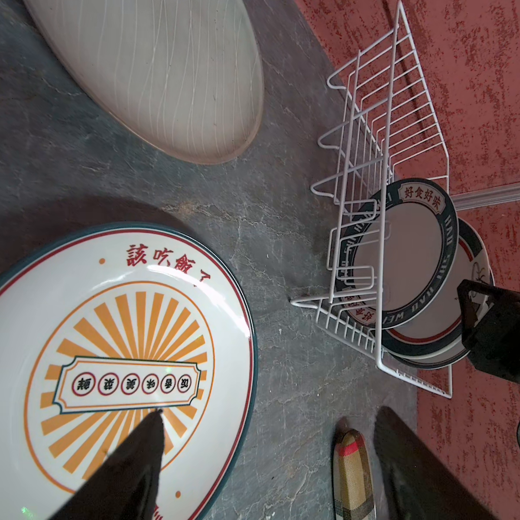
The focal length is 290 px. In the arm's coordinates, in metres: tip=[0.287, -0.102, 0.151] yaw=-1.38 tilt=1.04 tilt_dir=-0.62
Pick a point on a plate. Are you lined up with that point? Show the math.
Plate: pixel (109, 331)
Where the gripper would land if lowered straight down: (101, 371)
Gap right in the picture ~ 0.003 m
Gap up in the picture ~ 0.023 m
Picture right, in the arm's axes = (cos(yaw), sin(yaw)) = (cos(-1.38), sin(-1.38)) = (0.190, -0.982)
Picture up, in the arm's axes = (-sin(yaw), cos(yaw)) = (0.982, 0.190)
Move = gap right * picture right + gap up * picture up = 0.003 * (0.190, -0.982) + 0.023 * (0.982, 0.190) = (0.023, 0.001) m
Target = tip + move = (0.287, -0.102) + (0.023, 0.001) = (0.310, -0.101) m
Distance to move = sqrt(0.023**2 + 0.001**2) = 0.023 m
Lined up (within 0.02 m)? 0.023 >= 0.02, so no
